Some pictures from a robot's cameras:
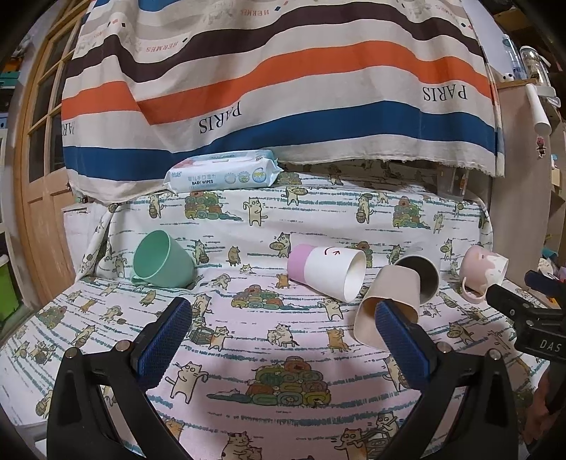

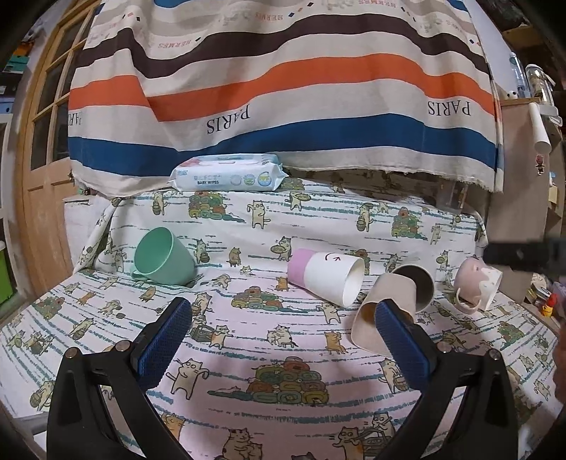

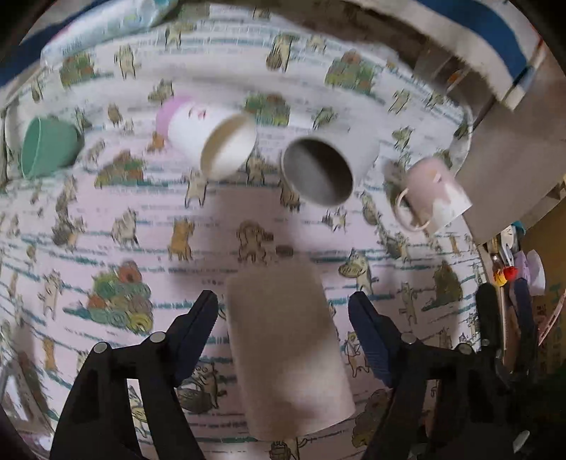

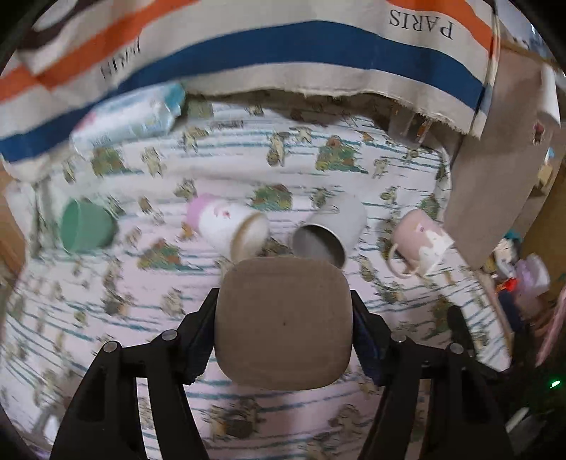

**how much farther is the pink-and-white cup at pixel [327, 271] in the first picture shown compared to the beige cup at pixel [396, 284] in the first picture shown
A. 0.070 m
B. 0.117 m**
A

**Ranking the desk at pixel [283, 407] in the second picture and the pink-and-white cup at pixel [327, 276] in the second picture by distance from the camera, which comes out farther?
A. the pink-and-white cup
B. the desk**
A

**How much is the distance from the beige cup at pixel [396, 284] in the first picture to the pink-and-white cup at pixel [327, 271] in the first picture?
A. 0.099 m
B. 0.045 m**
A

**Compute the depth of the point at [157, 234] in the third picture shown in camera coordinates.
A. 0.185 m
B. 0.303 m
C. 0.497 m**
A

